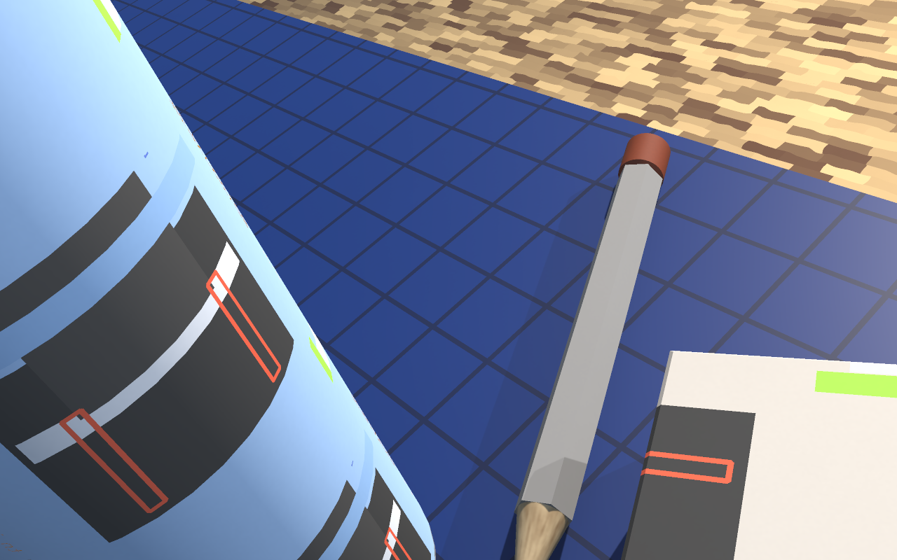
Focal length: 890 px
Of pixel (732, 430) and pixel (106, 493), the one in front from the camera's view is pixel (106, 493).
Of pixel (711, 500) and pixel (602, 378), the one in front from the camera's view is pixel (711, 500).
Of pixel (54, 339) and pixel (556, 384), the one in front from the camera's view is pixel (54, 339).
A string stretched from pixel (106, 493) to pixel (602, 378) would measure 9.9 cm.
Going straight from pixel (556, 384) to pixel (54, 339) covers 10.4 cm.
